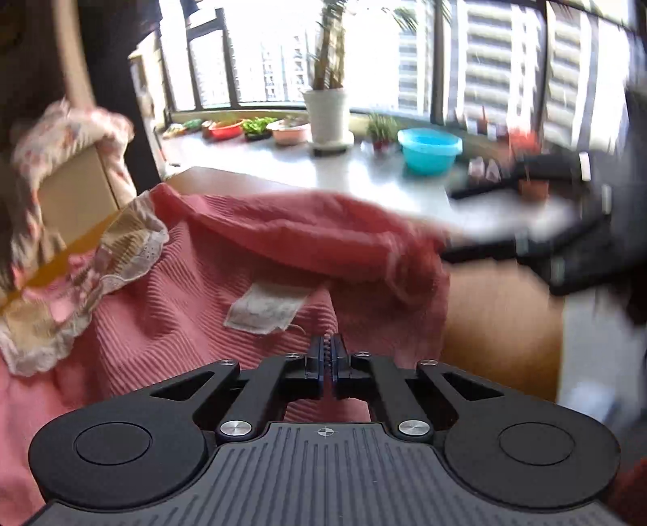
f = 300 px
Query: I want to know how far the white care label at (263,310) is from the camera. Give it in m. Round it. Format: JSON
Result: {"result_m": 0.19}
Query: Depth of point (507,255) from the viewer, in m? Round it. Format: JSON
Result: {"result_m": 0.12}
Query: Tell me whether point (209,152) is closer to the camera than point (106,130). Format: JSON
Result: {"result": false}
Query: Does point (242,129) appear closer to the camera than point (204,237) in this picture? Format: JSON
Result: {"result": false}
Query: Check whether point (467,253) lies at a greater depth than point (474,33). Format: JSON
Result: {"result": false}
